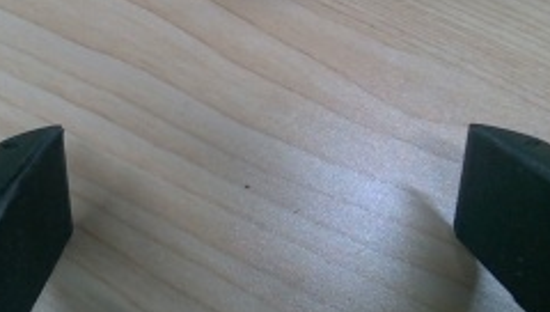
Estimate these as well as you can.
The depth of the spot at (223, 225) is 3.4 inches.
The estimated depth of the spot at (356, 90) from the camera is 4.0 inches.
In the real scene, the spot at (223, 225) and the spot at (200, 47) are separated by 1.5 inches, point to point.
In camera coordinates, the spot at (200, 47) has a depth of 4.0 inches.
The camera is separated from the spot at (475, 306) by 3.4 inches.
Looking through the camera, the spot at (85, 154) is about 3.5 inches away.
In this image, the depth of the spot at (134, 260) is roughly 3.2 inches.
